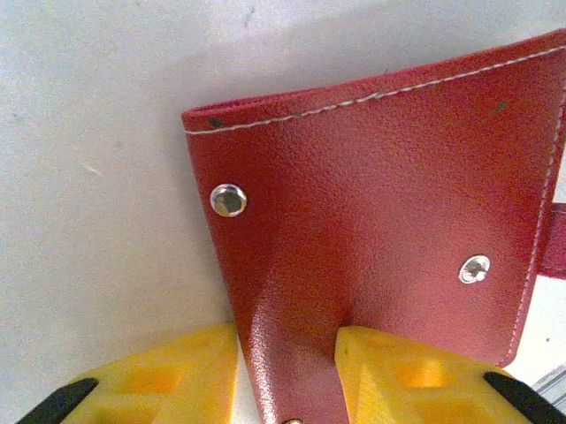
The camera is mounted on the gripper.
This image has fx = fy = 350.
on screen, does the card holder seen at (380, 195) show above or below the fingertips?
The card holder seen at (380, 195) appears above the fingertips in the image.
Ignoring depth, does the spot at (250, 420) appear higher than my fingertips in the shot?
No.
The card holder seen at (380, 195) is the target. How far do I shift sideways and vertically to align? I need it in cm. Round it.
Translate 2 cm right and 4 cm up.
